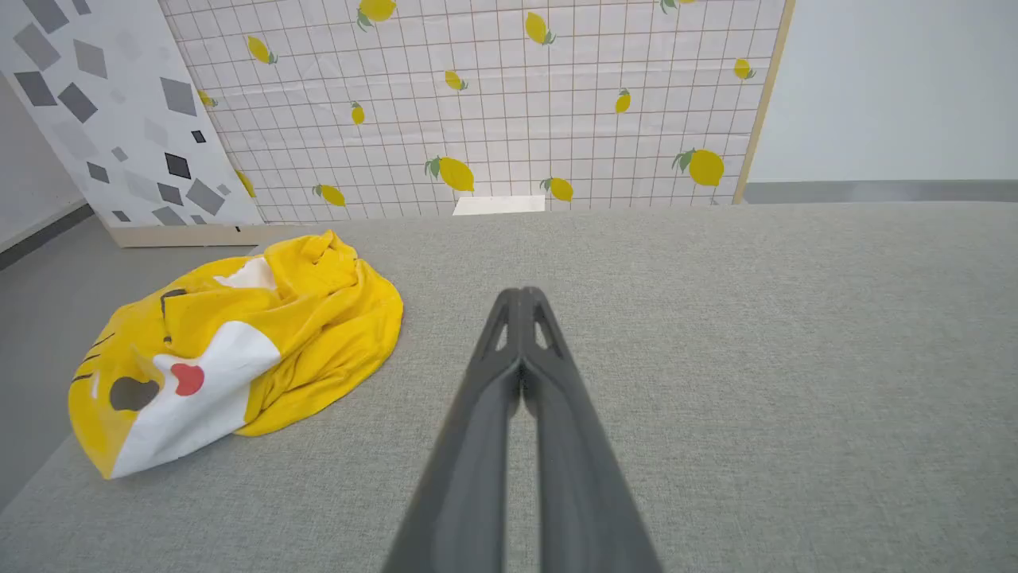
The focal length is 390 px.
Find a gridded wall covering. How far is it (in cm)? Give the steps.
Pixel: (408, 104)
Edge pixels: (209, 111), (757, 111)
Size in the image = 757 - 209 = 548 px
Physical size ~ 122.4 cm
Depth = focal length * physical size / size in the image = 390 * 122.4 / 548 = 87.1 cm
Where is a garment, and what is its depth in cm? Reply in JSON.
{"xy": [220, 359], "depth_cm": 20.8}
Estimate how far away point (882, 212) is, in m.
0.403
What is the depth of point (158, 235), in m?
1.120
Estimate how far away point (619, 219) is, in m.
0.425
